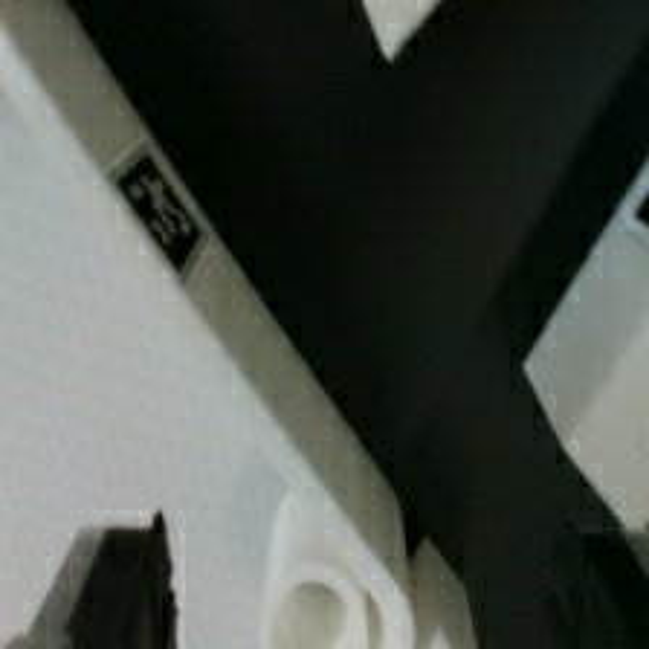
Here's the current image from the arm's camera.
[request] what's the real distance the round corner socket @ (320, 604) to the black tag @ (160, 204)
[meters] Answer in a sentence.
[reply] A straight line from the round corner socket @ (320, 604) to the black tag @ (160, 204) would be 0.087 m long.
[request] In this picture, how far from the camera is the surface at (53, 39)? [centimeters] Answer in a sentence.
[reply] The surface at (53, 39) is at a depth of 11.6 cm.
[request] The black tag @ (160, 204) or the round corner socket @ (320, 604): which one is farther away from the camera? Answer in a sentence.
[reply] As for the black tag @ (160, 204) and the round corner socket @ (320, 604), the farther away is the round corner socket.
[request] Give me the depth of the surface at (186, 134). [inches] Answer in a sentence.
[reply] The distance between the lens and the surface at (186, 134) is 5.4 in.
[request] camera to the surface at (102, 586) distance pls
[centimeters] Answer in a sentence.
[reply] From the viewpoint of this photo, the surface at (102, 586) is 7.0 cm away.
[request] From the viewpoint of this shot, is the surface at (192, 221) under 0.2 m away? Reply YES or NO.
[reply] YES
